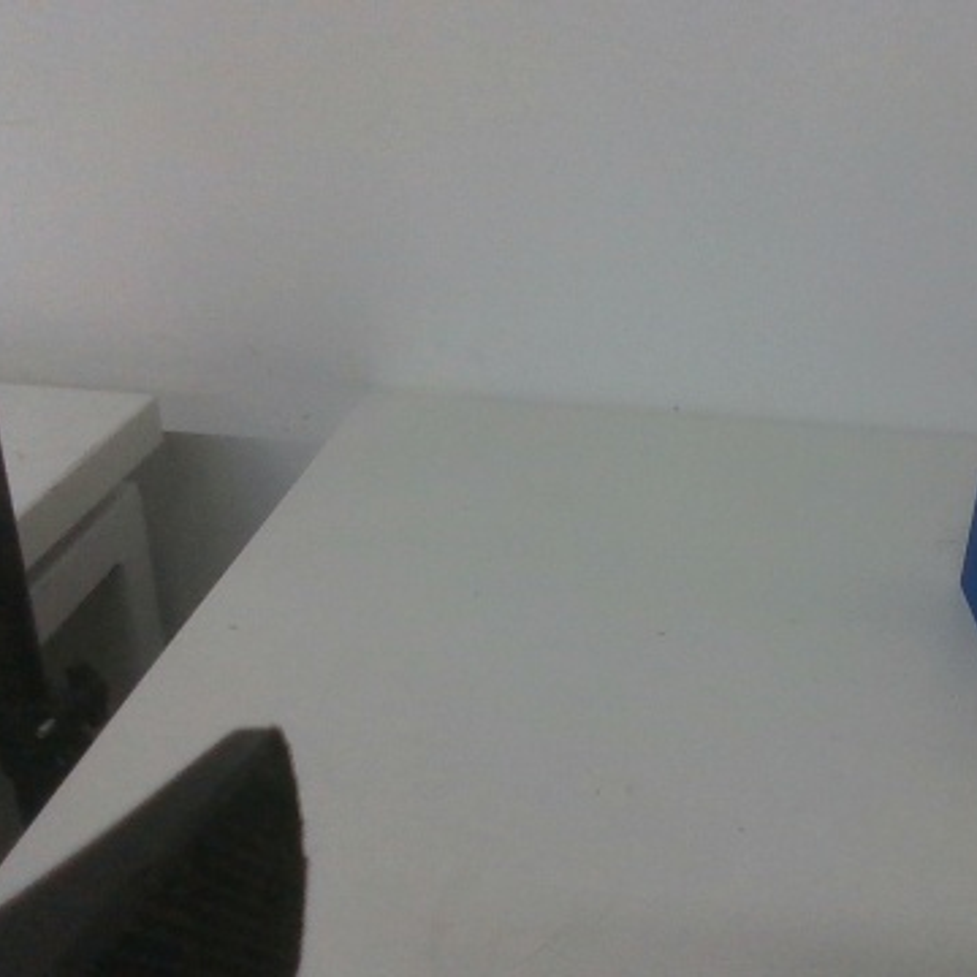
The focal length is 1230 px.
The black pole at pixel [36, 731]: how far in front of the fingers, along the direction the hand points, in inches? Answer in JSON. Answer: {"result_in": 13}
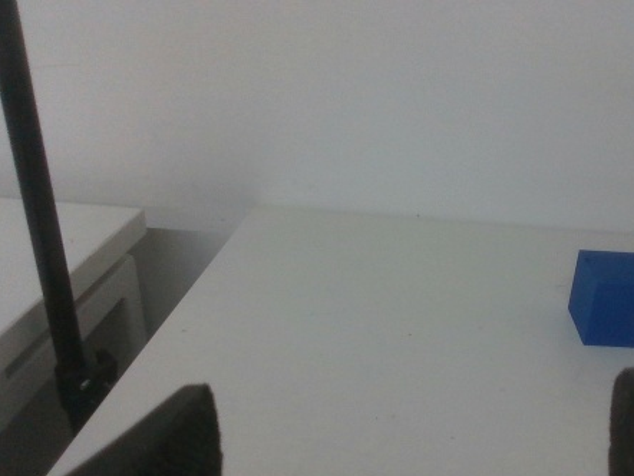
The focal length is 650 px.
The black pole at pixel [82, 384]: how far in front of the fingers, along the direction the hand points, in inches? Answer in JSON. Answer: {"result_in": 13}
